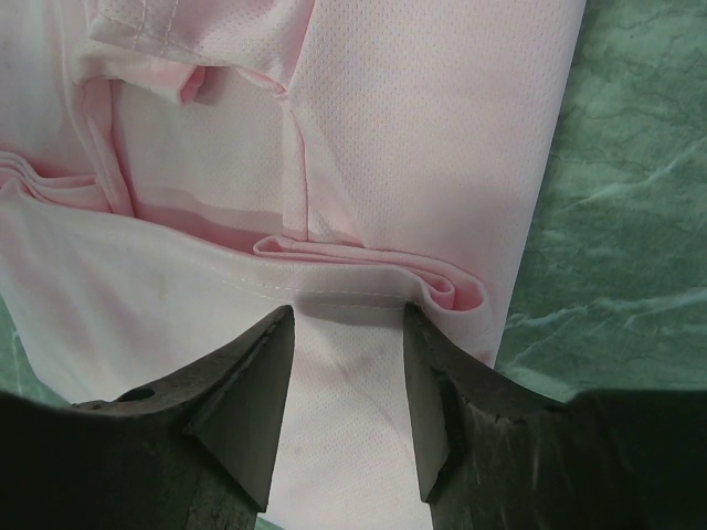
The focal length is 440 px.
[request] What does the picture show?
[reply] A dark two-fingered gripper is positioned over a folded, light pink piece of clothing on a green marbled surface.
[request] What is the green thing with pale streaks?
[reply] It is a surface with a marble-like pattern.
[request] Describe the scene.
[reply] A pale pink garment with a fine mesh texture lies partly folded on a green, marble-patterned surface. Its stitched hem runs across the middle of the view, with some folds bunched beneath it. Two dark gripper fingers reach in from the bottom of the picture, on either side of part of the fabric.
[request] Find the depth of point (523, 398).
[reply] Roughly 7.4 centimetres.
[request] 9 centimetres: is the pink cloth at (431, 122) farther than that from the camera? (Y/N)
[reply] Y
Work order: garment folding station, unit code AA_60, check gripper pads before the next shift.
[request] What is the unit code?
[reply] The unit code is AA_60.
